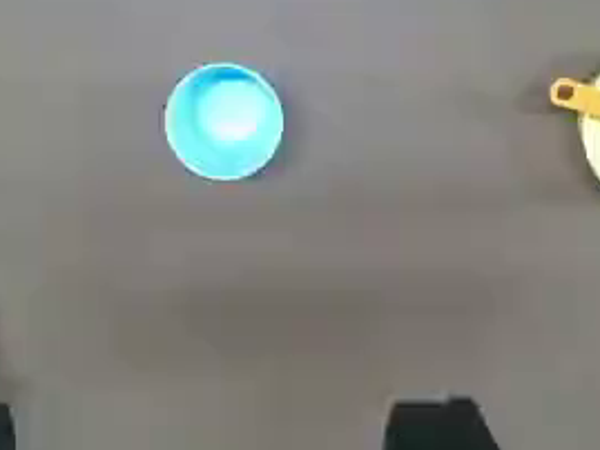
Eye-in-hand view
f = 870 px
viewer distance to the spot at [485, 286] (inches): 26.6
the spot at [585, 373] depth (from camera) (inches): 27.4
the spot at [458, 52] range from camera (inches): 24.8
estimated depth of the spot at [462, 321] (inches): 26.9
